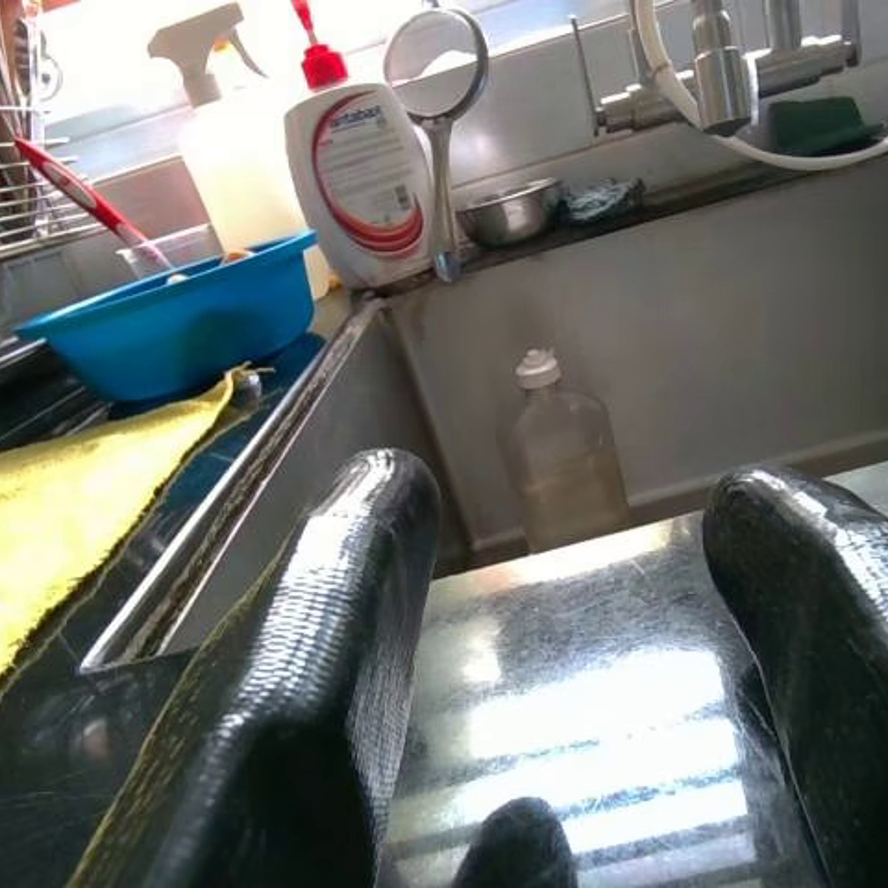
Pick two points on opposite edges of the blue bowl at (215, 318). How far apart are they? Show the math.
True size ≈ 13.4 cm
Endpoints: (71, 367), (308, 288)
Size in the image = sqrt((308 - 71)^2 + (367 - 288)^2) = 250 px
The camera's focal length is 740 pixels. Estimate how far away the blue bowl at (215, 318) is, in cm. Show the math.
Distance = focal length * true size / size in the image = 740 * 13.4 / 250 = 39.7 cm
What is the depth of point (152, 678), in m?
0.156
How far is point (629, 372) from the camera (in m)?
0.600
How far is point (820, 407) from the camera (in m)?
0.620
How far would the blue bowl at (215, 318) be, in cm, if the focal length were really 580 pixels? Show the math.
Distance = focal length * true size / size in the image = 580 * 13.4 / 250 = 31.1 cm
